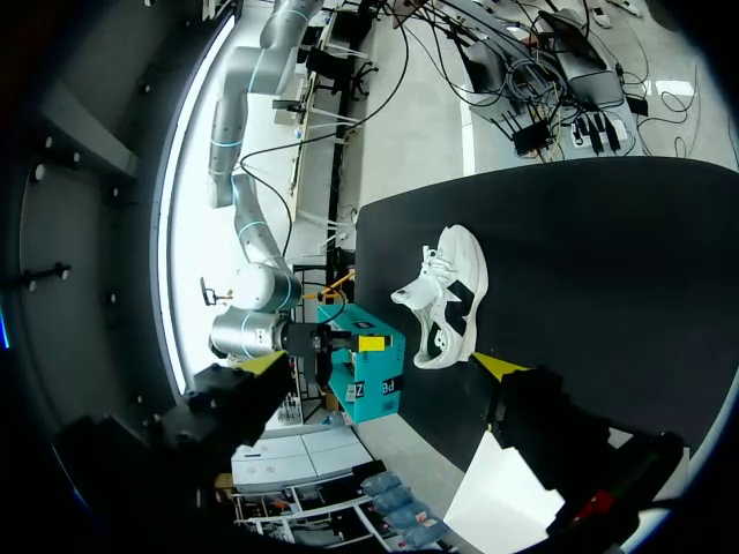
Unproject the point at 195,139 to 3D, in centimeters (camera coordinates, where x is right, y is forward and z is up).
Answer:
(-256.7, 232.6, 182.6)

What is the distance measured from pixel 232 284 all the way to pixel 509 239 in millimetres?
3336

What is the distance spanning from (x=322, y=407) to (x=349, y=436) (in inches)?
28.16

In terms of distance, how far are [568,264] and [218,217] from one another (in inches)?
136.84

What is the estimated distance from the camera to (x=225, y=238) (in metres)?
2.772

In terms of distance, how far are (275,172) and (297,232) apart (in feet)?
3.050

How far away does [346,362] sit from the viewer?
1.034 m

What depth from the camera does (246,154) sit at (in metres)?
2.815

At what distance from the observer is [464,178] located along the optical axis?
48.0 cm

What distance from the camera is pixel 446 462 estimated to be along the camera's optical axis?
1.426 meters

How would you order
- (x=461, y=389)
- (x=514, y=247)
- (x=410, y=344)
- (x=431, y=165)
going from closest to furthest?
(x=514, y=247) → (x=461, y=389) → (x=410, y=344) → (x=431, y=165)

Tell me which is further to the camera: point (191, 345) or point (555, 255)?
point (191, 345)

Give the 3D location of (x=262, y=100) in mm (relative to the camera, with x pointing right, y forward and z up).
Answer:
(-1770, 2759, 2575)

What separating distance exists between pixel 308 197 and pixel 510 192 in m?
3.344

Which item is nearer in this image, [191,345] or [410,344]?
[410,344]

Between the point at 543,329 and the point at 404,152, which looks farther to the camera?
the point at 404,152

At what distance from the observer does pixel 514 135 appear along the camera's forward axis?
2.990 feet

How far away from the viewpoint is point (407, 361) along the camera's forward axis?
0.673 meters

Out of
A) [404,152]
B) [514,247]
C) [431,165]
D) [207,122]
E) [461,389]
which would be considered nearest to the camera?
[514,247]

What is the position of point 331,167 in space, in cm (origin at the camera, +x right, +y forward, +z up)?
(-70.6, 345.3, 154.3)

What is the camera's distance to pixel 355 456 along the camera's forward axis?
99.13 inches

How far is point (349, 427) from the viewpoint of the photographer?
312.7 cm

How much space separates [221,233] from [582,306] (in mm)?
3483
